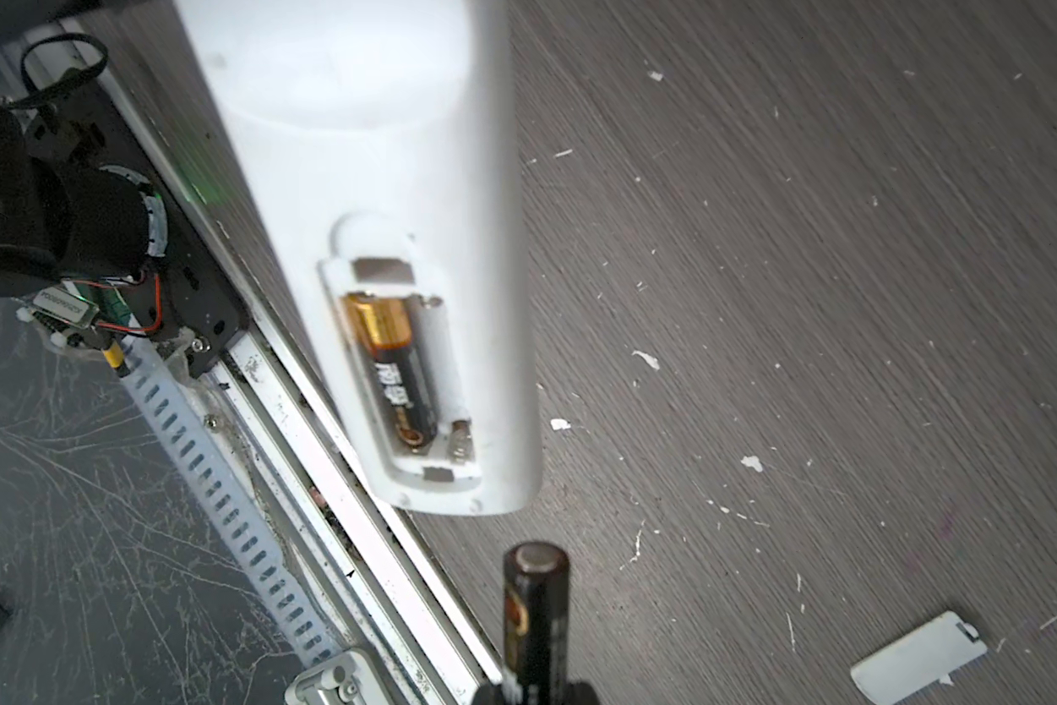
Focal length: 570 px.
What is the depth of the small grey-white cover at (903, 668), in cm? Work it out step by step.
Real size: about 6.2 cm
Endpoints: (863, 692), (973, 628)
Size in the image = sqrt((973 - 863)^2 + (692 - 628)^2) = 127 px
Depth = focal length * real size / size in the image = 570 * 6.2 / 127 = 27.8 cm
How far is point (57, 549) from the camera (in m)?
0.447
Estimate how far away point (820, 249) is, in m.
0.279
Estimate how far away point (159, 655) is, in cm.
43.3
